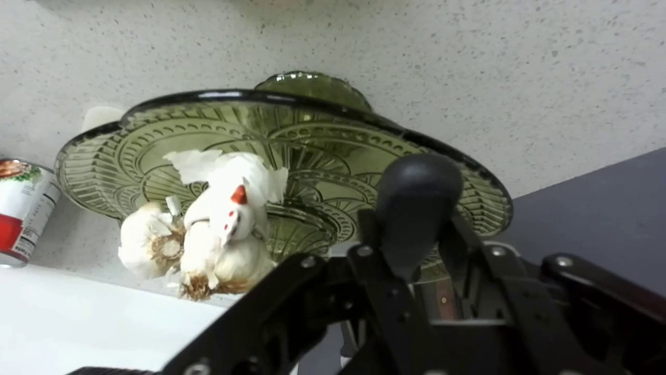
Input: Measure how much further back point 13,134 is relative to point 186,73.
Output: about 0.099 m
Input: I need to know if point 607,357 is closer than 0.04 m to the camera. Return a boolean.
Output: false
Input: How far back from the lens is point 206,160?
Output: about 0.204 m
